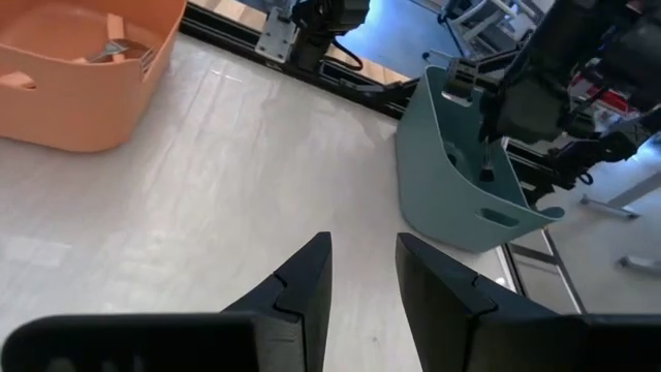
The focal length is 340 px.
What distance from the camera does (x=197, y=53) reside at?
0.52 m

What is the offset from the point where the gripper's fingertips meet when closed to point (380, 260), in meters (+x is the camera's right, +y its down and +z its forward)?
(0.049, 0.070, 0.308)

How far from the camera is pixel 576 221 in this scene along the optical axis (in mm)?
2394

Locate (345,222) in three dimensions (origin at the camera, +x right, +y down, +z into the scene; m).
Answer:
(0.015, 0.042, 0.432)

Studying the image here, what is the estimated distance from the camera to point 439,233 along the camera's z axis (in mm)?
458

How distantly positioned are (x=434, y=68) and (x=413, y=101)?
0.221 feet

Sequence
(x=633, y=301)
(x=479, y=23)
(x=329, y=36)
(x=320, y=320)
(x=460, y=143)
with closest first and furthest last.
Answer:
(x=320, y=320)
(x=329, y=36)
(x=460, y=143)
(x=633, y=301)
(x=479, y=23)

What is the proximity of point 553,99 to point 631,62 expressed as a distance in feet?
0.23

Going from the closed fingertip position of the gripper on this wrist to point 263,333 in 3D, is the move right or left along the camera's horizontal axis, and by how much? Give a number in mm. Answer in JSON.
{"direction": "left", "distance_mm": 18}

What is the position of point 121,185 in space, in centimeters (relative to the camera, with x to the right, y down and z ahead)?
(-21.1, -0.4, 33.1)

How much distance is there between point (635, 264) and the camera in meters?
2.28

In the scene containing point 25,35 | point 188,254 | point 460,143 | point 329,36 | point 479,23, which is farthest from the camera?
point 479,23

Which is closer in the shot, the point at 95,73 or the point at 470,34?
the point at 95,73

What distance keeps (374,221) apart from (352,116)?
0.746 feet

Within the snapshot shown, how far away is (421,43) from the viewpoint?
3.14 meters

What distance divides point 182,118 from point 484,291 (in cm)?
43.2

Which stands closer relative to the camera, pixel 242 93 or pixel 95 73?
pixel 95 73

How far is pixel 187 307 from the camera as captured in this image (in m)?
0.29

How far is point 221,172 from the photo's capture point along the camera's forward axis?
0.40m

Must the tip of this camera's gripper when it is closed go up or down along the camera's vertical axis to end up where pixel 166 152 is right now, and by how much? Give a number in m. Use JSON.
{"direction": "up", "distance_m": 0.062}

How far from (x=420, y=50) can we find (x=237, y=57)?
281.0 cm

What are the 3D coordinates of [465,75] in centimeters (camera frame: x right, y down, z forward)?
(17.0, -14.7, 43.0)

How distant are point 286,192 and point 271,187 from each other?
0.067 ft

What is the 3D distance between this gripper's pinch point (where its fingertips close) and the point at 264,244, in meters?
0.27

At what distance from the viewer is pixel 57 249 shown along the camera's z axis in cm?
27.2

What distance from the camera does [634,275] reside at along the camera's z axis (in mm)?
2239
